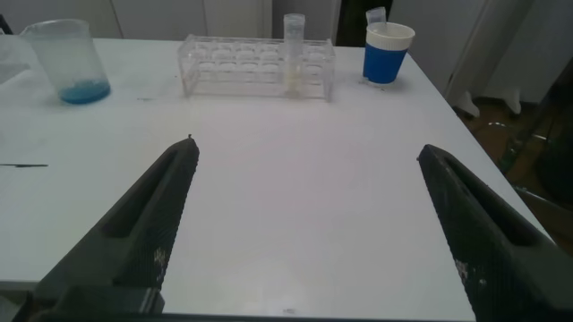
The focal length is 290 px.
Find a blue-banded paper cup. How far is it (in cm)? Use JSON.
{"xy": [389, 38], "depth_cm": 45.2}
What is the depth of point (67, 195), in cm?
31.5
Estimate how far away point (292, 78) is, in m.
0.46
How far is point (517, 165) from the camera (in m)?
1.47
